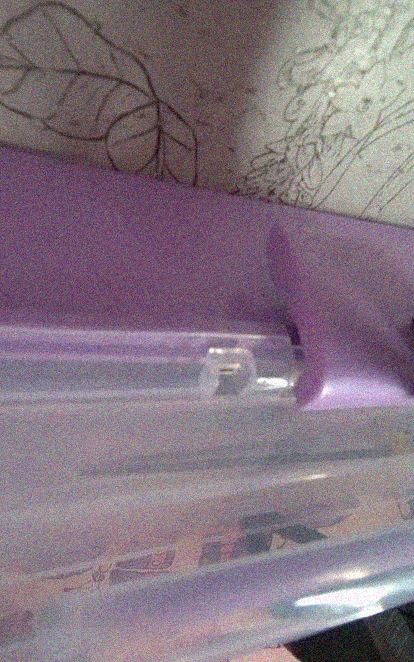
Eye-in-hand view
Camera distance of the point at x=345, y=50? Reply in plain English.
Looks like 10.5 centimetres.
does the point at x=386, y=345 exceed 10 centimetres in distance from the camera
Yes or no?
no
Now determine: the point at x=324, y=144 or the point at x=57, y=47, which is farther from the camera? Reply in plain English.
The point at x=324, y=144 is deeper.
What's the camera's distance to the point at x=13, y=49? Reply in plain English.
I'd estimate 9.6 centimetres.
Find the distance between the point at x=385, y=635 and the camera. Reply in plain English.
Looks like 11.0 centimetres.
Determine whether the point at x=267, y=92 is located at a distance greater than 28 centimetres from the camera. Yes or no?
no
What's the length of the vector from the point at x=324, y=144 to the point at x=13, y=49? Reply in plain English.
They're about 8.5 centimetres apart.
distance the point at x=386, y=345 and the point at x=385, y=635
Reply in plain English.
10.3 centimetres
